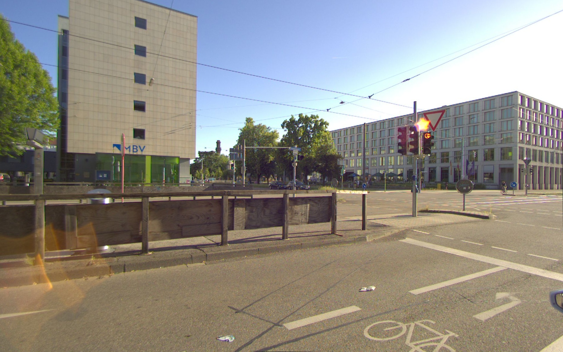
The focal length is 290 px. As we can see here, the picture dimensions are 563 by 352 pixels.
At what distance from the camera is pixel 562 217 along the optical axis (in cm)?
1180

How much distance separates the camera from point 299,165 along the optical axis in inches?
2636

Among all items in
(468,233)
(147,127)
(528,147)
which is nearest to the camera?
(468,233)

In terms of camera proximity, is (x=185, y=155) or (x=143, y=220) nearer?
(x=143, y=220)

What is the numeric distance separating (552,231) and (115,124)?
38.9 metres

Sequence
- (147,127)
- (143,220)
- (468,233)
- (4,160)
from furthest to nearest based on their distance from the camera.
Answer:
(4,160) → (147,127) → (468,233) → (143,220)

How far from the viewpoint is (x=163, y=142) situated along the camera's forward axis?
37.2m

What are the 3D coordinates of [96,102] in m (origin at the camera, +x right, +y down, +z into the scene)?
(-21.77, -8.43, 33.49)

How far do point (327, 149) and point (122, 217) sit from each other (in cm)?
5670

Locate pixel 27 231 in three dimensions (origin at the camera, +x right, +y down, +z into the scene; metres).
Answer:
(-3.77, 0.75, 4.25)

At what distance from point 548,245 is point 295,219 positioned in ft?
19.7

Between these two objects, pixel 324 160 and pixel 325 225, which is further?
pixel 324 160

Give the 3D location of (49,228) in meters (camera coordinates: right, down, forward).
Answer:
(-3.57, 0.74, 4.40)

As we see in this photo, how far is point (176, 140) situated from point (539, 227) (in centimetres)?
3685

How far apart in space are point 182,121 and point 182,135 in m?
1.86

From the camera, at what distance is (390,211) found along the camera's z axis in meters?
13.0

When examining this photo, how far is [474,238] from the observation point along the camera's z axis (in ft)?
23.9

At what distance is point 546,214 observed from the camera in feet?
40.9

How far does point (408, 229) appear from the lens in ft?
27.3

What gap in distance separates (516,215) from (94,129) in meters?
38.8

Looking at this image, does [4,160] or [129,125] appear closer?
[129,125]

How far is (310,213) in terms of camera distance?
22.6 ft

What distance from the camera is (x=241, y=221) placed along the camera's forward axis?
19.6 feet
